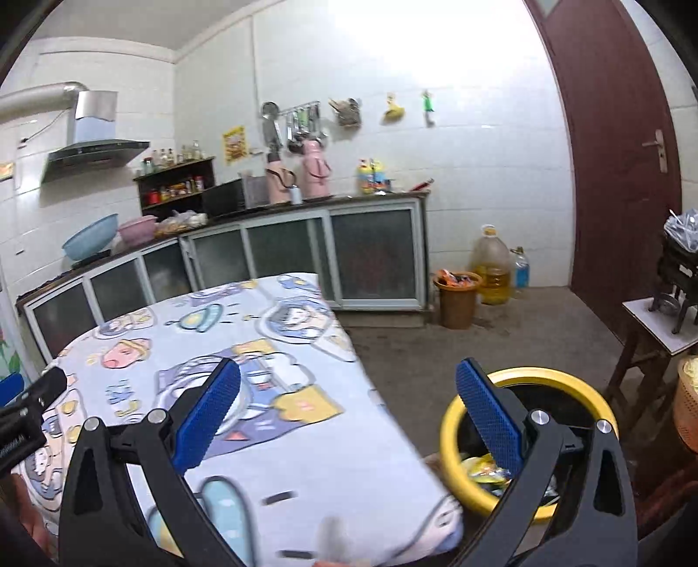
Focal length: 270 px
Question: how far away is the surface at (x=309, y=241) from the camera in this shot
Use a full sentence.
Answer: From the lens, the surface at (x=309, y=241) is about 149 cm away.

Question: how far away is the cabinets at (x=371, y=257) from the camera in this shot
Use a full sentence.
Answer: From the lens, the cabinets at (x=371, y=257) is about 144 cm away.

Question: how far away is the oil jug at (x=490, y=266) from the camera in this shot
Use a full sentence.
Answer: From the lens, the oil jug at (x=490, y=266) is about 156 cm away.

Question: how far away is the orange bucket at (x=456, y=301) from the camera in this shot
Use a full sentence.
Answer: From the lens, the orange bucket at (x=456, y=301) is about 135 cm away.

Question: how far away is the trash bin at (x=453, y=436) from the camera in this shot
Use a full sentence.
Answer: From the lens, the trash bin at (x=453, y=436) is about 29 cm away.

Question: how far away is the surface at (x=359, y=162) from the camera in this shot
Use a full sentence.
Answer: From the lens, the surface at (x=359, y=162) is about 178 cm away.

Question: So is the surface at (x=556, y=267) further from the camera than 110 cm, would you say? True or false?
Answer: True.

